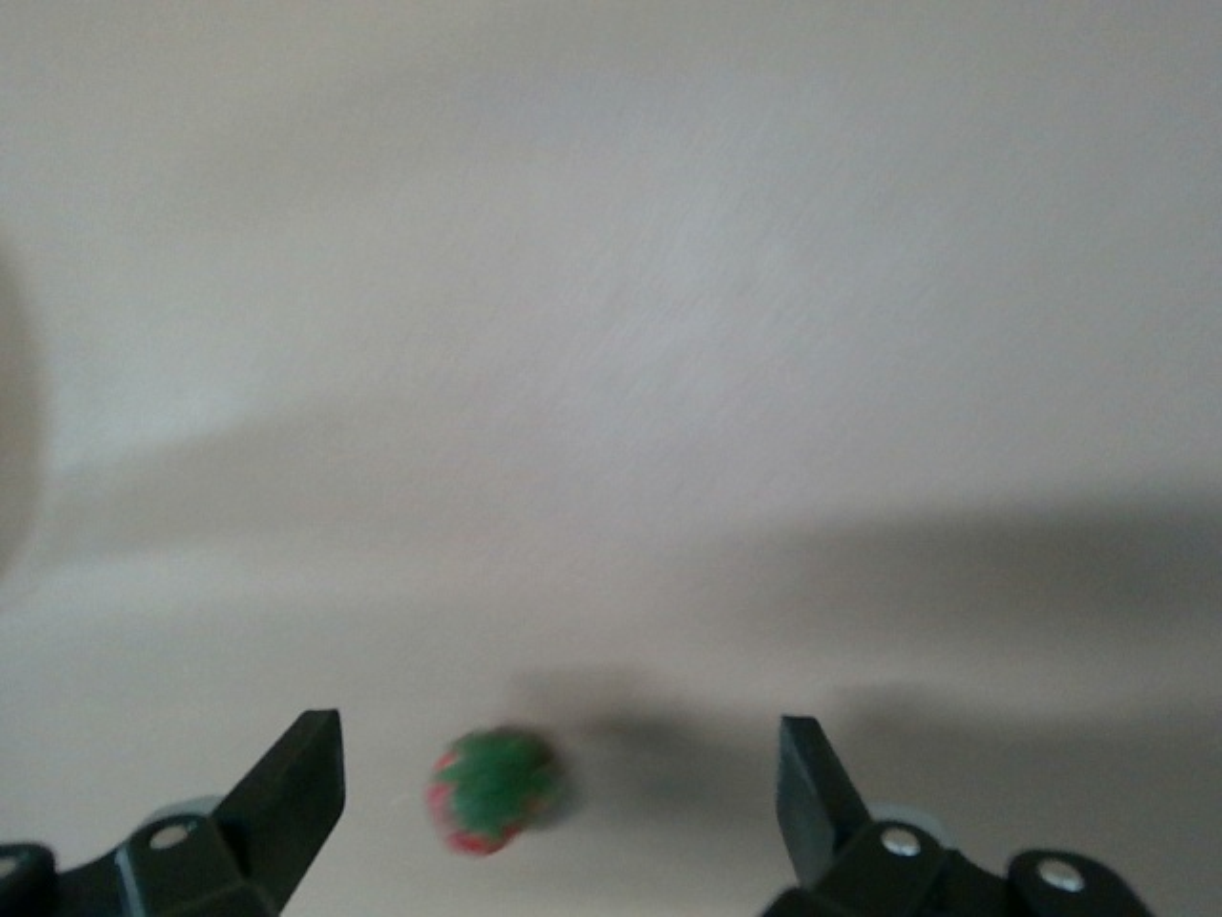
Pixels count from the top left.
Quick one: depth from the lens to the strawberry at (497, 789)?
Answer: 20.2 cm
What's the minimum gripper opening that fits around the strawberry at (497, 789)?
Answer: 3.8 cm
